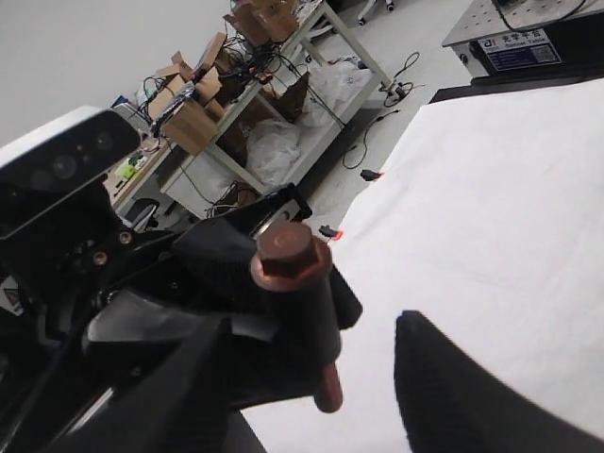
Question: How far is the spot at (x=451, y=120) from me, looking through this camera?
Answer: About 74 centimetres.

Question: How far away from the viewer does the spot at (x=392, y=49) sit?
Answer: The camera is 312 centimetres from the spot at (x=392, y=49).

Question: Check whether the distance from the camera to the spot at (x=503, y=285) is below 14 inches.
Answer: No.

